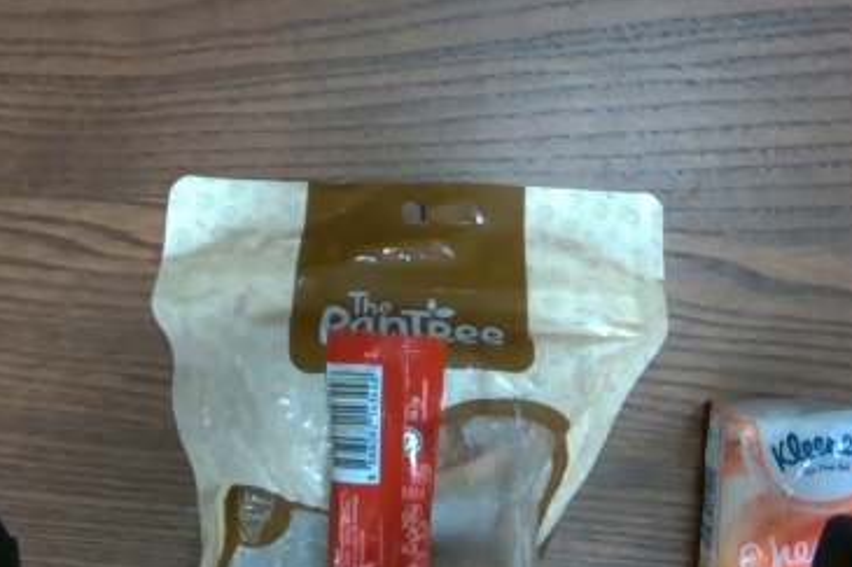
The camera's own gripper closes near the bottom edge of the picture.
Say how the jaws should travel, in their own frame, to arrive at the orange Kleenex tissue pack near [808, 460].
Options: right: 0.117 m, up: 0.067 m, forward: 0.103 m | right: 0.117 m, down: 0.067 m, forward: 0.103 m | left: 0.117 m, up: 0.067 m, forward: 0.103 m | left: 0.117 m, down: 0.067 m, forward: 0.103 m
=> right: 0.117 m, down: 0.067 m, forward: 0.103 m
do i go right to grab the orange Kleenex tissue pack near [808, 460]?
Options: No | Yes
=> Yes
